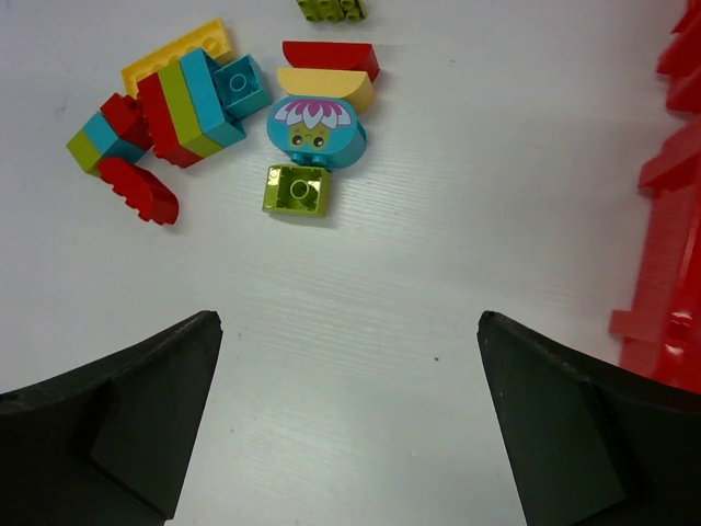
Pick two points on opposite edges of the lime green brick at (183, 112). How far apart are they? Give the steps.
Physical size ~ 6.9 cm
Opposite edges: (162, 69), (206, 156)
Apparent size = sqrt((206 - 162)**2 + (156 - 69)**2) = 97 px
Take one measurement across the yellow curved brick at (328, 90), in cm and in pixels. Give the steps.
Physical size ~ 6.1 cm
Opposite edges: (283, 87), (373, 93)
Apparent size = sqrt((373 - 283)**2 + (93 - 87)**2) = 90 px
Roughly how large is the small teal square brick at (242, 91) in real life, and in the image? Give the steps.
Physical size ~ 3.7 cm
Opposite edges: (229, 64), (253, 112)
Apparent size = sqrt((253 - 229)**2 + (112 - 64)**2) = 54 px
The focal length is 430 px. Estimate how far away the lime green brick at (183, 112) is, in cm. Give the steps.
Depth = focal length * physical size / apparent size = 430 * 6.9 / 97 = 30.6 cm
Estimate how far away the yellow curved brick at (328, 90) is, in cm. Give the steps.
Depth = focal length * physical size / apparent size = 430 * 6.1 / 90 = 29.1 cm
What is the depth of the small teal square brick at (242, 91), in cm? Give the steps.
Depth = focal length * physical size / apparent size = 430 * 3.7 / 54 = 29.5 cm
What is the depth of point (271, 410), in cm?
30.2
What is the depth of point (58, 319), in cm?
35.5
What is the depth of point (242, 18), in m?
0.339
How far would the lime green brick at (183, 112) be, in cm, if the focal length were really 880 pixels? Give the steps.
Depth = focal length * physical size / apparent size = 880 * 6.9 / 97 = 62.6 cm
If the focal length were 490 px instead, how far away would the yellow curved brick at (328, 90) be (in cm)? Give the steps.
Depth = focal length * physical size / apparent size = 490 * 6.1 / 90 = 33.2 cm
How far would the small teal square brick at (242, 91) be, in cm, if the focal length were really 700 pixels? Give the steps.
Depth = focal length * physical size / apparent size = 700 * 3.7 / 54 = 48.0 cm
